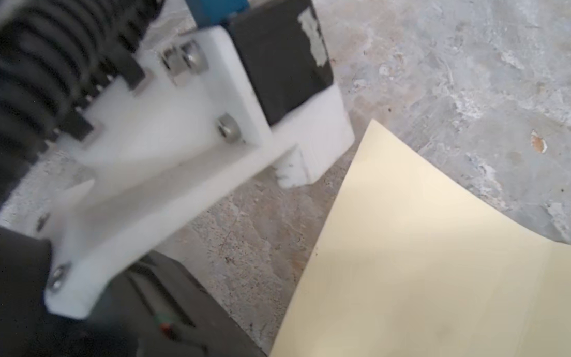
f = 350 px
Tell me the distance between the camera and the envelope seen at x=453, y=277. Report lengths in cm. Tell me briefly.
15.3cm or so.

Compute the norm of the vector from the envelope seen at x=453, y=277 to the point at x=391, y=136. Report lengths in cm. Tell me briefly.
Roughly 7.8cm.

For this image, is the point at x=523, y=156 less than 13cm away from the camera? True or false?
false

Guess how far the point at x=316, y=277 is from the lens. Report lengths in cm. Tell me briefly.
Depth: 16.4cm.

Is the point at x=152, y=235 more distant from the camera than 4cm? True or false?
true

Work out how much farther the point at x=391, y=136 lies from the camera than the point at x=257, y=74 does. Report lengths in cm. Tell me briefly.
9.8cm.

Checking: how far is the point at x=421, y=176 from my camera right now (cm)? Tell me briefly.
Looks like 17.6cm.

